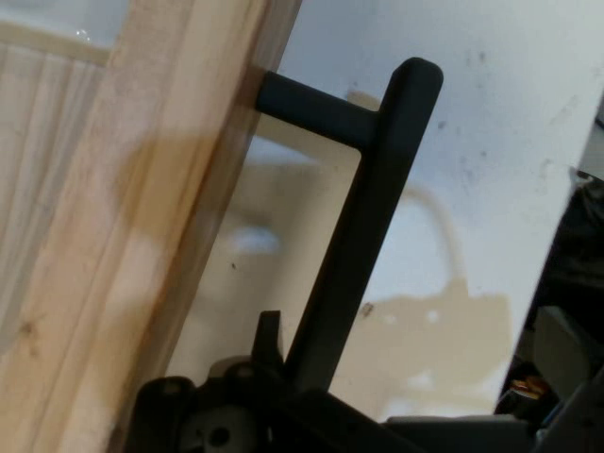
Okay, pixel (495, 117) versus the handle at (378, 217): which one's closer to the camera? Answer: the handle at (378, 217)
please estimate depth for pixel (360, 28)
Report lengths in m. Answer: around 0.25m
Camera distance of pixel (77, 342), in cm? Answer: around 13cm
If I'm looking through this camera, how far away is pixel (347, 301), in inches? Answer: around 8in
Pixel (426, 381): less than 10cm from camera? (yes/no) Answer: no
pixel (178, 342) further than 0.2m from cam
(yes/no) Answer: yes
